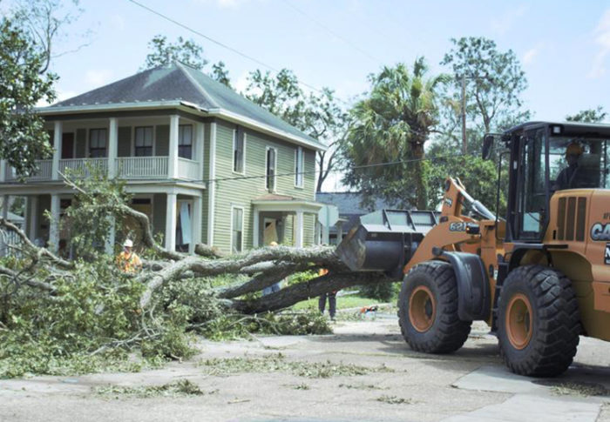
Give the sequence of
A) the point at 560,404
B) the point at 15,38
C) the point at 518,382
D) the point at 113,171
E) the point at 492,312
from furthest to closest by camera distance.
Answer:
the point at 113,171
the point at 15,38
the point at 492,312
the point at 518,382
the point at 560,404

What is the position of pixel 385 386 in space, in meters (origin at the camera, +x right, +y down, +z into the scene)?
(0.84, 1.84, 8.21)

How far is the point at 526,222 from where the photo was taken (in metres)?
9.74

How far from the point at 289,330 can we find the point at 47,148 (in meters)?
11.5

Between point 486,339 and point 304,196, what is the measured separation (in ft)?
75.2

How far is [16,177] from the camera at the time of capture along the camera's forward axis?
1041 inches

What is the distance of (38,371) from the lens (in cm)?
883

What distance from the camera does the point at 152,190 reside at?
27.8 metres

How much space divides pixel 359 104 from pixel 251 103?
5.61m

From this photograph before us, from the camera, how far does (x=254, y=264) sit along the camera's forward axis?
14883mm

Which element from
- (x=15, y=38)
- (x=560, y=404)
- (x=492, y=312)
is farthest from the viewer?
(x=15, y=38)

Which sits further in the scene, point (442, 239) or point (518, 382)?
point (442, 239)

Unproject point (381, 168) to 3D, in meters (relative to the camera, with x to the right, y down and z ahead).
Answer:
(3.30, -1.85, 34.06)

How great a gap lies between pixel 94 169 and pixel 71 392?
9.82m

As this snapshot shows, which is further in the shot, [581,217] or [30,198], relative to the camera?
[30,198]

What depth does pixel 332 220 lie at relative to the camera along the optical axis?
19719 millimetres

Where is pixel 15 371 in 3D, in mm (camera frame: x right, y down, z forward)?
(-3147, 1742, 8539)

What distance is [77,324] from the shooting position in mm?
10539

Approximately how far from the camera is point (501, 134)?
408 inches

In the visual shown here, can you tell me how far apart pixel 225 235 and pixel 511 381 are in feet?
73.3

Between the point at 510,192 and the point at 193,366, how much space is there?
460 cm

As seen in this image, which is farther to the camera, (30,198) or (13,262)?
(30,198)

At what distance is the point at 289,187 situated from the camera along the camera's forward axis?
115ft
